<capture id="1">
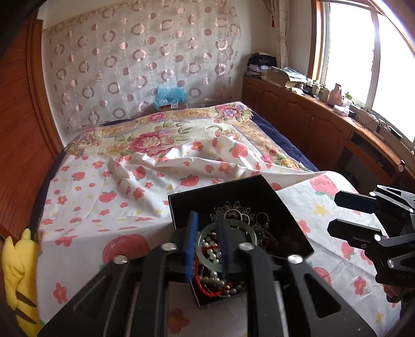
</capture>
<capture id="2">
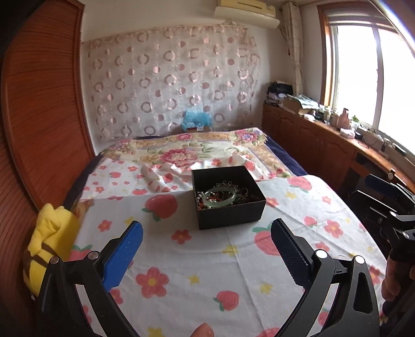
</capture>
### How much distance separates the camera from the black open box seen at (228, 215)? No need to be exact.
0.28 meters.

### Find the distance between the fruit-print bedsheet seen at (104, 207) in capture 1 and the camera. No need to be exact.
0.49 meters.

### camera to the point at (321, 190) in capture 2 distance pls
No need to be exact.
0.37 meters.

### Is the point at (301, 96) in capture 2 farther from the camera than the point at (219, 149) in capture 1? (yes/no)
Yes.

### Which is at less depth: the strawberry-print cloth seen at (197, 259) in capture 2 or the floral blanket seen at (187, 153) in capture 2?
The strawberry-print cloth.

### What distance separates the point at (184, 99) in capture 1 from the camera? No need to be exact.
1.65 meters.

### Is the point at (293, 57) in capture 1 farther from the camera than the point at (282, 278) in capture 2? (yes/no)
Yes.

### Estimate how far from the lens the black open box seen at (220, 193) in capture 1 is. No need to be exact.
0.20 meters.

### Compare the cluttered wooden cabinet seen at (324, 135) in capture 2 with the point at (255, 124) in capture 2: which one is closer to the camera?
The cluttered wooden cabinet seen at (324, 135) in capture 2.

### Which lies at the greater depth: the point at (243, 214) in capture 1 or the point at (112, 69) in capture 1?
The point at (112, 69) in capture 1.

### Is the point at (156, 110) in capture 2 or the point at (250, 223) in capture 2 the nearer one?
The point at (250, 223) in capture 2.

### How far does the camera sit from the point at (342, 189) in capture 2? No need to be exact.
1.05 meters.

